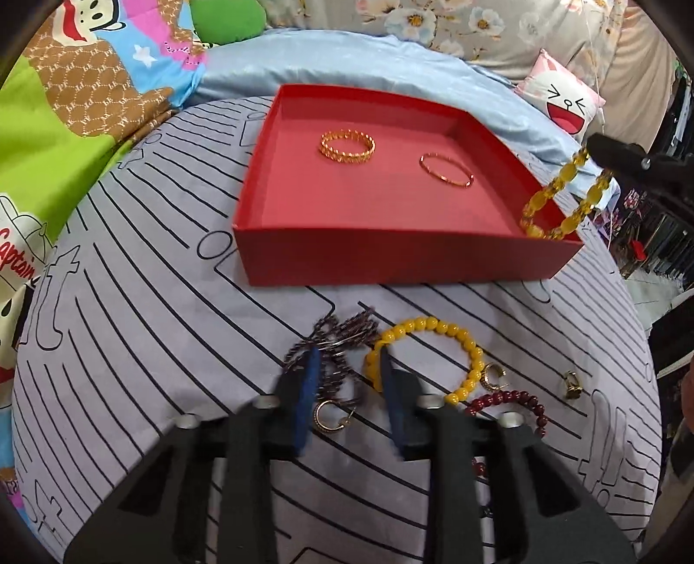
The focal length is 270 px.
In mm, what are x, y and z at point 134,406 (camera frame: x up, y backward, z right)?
(-67, -98, -115)

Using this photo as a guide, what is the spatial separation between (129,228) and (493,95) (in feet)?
2.79

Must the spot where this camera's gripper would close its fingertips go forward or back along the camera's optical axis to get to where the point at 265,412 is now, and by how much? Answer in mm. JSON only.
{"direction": "back", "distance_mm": 58}

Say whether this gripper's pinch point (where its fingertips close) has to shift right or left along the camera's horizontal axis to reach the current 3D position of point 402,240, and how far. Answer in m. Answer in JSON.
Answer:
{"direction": "right", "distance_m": 0.026}

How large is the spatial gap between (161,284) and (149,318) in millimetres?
24

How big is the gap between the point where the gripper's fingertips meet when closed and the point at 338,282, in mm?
40

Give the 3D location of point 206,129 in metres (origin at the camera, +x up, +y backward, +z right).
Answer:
(0.188, -0.255, -0.173)

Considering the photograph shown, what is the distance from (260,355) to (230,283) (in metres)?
0.05

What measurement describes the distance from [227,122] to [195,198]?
0.527 ft

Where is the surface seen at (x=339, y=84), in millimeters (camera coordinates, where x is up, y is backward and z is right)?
(336, -365, -13)

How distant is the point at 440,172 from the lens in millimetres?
246

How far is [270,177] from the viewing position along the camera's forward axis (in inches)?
7.94

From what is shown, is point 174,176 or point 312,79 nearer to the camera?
point 174,176

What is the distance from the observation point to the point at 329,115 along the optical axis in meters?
0.27

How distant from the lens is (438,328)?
149mm

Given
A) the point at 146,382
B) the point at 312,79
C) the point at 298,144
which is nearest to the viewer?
the point at 146,382

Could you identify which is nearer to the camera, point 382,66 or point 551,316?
point 551,316

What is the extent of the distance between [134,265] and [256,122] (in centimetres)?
22.5

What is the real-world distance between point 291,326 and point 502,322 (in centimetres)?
13.7

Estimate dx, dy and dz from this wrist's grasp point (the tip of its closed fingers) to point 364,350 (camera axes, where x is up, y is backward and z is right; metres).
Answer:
(-0.001, -0.008, 0.009)

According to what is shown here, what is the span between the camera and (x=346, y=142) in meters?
0.25

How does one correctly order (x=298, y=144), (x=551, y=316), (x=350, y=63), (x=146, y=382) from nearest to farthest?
(x=146, y=382), (x=551, y=316), (x=298, y=144), (x=350, y=63)

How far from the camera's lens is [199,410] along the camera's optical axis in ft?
0.35

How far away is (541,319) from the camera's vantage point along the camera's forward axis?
16.5 centimetres

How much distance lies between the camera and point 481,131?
254 mm

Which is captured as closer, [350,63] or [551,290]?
[551,290]

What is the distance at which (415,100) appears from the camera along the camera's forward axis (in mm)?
263
